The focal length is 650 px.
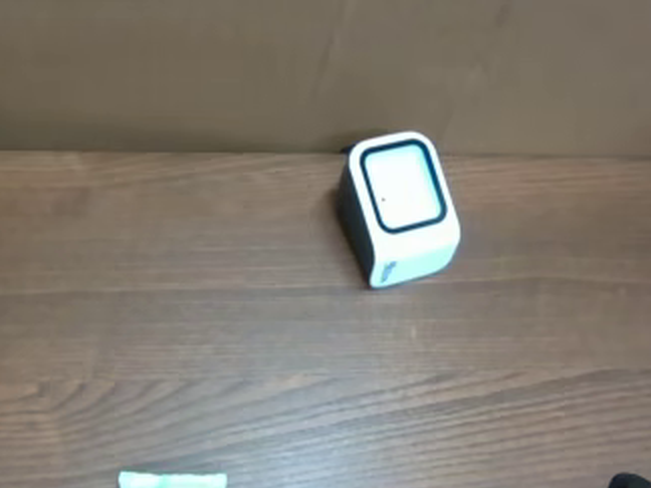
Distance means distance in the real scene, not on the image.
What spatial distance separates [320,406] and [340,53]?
323 mm

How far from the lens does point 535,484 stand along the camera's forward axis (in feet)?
1.906

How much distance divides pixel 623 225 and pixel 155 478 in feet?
1.843

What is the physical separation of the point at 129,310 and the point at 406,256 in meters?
0.262

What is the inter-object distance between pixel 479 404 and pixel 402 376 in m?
0.073

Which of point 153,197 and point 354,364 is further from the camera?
point 153,197

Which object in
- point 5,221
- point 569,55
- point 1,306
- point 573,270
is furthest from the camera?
point 573,270

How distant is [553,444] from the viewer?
60.4 centimetres

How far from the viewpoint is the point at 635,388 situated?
0.650 metres

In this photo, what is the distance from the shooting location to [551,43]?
639mm

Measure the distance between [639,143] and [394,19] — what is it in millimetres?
368

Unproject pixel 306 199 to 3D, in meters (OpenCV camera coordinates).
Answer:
(-0.022, -0.046, 0.691)

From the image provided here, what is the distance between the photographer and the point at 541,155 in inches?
30.95

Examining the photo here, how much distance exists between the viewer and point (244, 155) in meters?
0.704

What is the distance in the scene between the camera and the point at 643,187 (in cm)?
78.8

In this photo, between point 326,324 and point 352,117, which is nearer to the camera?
point 326,324

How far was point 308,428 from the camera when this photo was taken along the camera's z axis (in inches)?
22.23

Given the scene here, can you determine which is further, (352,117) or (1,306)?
(352,117)

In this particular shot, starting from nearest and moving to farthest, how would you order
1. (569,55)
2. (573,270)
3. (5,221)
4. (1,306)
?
1. (1,306)
2. (5,221)
3. (569,55)
4. (573,270)

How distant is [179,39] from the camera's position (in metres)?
0.578

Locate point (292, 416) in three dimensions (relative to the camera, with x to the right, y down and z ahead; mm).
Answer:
(-30, 152, 568)

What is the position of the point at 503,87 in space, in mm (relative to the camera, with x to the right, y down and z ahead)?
(174, -155, 684)

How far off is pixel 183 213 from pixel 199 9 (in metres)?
0.199
